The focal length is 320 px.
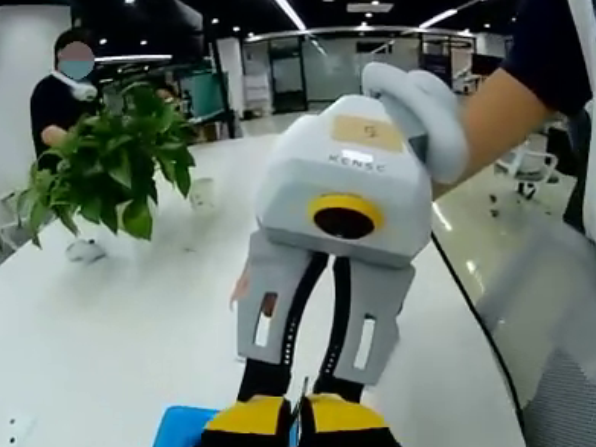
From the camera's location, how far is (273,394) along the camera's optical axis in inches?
5.41

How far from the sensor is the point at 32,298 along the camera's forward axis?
1.668 ft

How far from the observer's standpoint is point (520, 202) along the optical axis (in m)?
2.352

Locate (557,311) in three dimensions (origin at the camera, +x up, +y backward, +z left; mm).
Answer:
(-96, -281, -310)

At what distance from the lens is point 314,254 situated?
161 mm

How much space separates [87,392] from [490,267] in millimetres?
1928

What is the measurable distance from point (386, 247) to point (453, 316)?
1.069 ft

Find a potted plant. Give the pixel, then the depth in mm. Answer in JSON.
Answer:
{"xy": [104, 165], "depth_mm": 451}

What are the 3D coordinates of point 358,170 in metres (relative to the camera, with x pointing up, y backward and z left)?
(0.018, -0.104, -0.020)

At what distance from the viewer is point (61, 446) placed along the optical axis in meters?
0.228

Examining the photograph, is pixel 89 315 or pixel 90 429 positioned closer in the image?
pixel 90 429

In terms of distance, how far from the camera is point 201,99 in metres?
1.661

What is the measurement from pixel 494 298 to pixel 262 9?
5.982 meters

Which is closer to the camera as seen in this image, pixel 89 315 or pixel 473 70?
pixel 89 315

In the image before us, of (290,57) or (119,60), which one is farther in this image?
(290,57)

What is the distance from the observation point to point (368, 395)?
0.299 m

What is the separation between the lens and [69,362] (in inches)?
13.92

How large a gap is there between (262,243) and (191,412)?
0.641 feet
